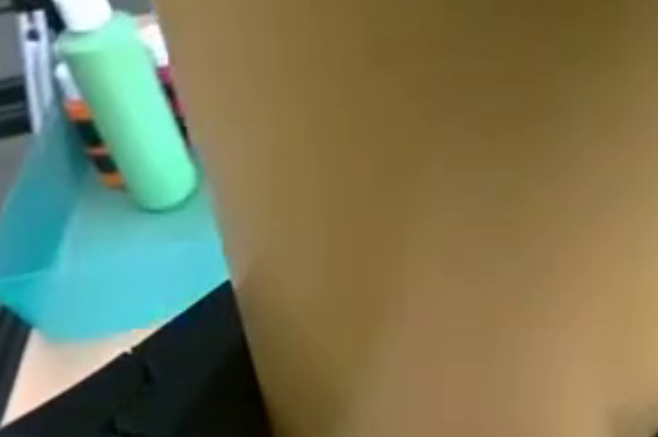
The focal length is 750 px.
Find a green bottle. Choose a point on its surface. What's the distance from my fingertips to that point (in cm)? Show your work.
Where the fingertips would meet: pixel (458, 280), depth ≈ 10.9 cm
Green bottle: pixel (102, 49), depth ≈ 45.6 cm
Forward = object depth - fingertip depth = 45.6 - 10.9 = 34.7 cm
Right of the fingertips ≈ -18.5 cm
Down from the fingertips ≈ -8.2 cm
Straight-line distance = √(forward² + right² + down²) = √(34.7² + (-18.5)² + (-8.2)²) = 40.2 cm
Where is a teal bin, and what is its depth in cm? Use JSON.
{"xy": [97, 267], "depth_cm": 40.9}
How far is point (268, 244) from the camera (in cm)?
5.9
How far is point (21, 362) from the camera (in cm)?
44.6
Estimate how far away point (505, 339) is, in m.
0.056
